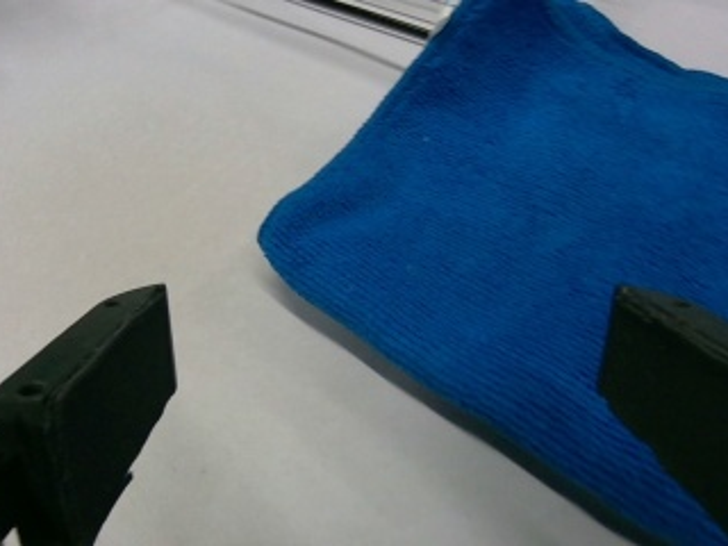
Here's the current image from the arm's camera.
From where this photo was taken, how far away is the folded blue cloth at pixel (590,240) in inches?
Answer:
about 6.2 inches
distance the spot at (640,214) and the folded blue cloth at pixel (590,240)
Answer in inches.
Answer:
about 0.8 inches
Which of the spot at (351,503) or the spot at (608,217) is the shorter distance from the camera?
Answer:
the spot at (351,503)
